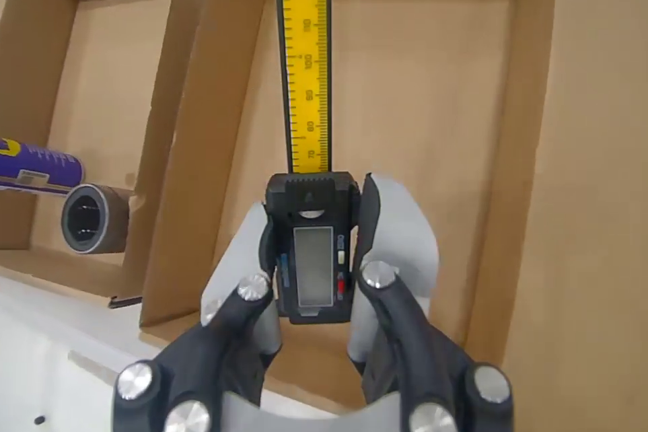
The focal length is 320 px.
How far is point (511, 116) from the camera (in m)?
0.200
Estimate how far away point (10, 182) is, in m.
0.260
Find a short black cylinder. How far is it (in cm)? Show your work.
Location: (94, 217)
Edges: (94, 253), (96, 184)
Size in pixels = sqrt((96 - 94)^2 + (253 - 184)^2) = 69 px
Real size: about 4.8 cm
Depth = focal length * real size / size in pixels = 320 * 4.8 / 69 = 22.3 cm
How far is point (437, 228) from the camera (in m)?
0.223
